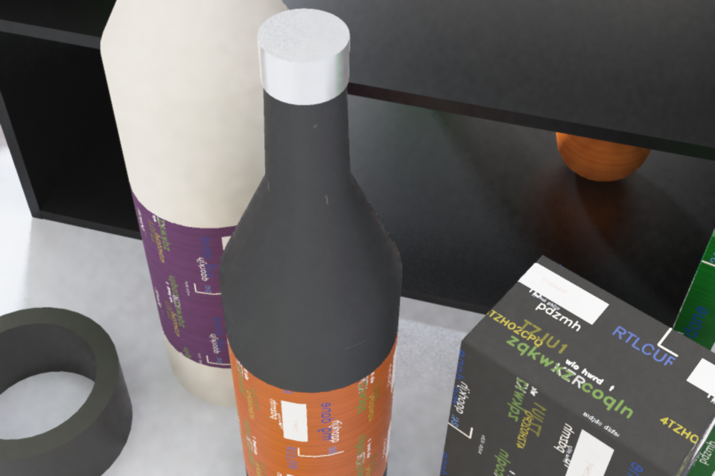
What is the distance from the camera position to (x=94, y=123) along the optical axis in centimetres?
71.2

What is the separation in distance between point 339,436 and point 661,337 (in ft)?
0.48

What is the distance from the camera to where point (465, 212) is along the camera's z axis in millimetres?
664

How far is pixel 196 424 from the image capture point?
55.4 centimetres

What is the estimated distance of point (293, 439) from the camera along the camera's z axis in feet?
1.38

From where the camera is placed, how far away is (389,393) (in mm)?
437

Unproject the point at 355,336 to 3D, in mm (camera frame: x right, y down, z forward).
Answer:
(-1, 39, 372)

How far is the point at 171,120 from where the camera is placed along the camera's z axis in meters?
0.40

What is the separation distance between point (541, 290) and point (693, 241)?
280 millimetres

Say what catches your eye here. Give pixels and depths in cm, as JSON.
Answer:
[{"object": "bottle", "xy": [310, 274], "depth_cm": 35.5}]

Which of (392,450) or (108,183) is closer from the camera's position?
(392,450)

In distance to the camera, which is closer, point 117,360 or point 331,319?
point 331,319

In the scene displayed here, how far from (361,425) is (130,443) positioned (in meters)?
0.18

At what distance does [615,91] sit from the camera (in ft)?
1.65

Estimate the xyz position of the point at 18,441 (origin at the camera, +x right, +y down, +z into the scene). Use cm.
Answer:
(-17.5, 10.6, 49.0)

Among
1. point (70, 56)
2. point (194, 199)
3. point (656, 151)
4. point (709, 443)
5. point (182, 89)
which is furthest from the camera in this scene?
point (656, 151)

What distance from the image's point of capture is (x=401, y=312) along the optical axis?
2.011 ft

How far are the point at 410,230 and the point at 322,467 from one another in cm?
24.6
